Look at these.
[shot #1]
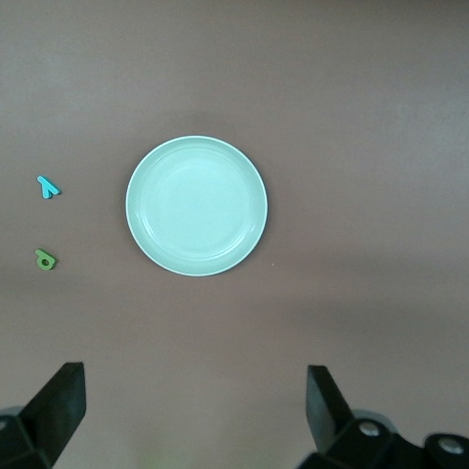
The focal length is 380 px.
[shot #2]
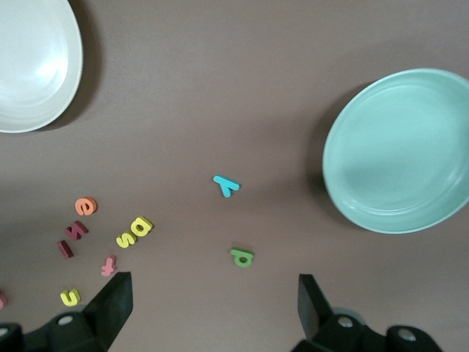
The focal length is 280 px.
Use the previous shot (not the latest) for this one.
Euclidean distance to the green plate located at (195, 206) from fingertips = 40.1 cm
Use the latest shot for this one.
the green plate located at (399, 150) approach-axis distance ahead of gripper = 19.4 cm
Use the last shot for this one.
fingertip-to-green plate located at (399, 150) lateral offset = 21.6 cm to the right
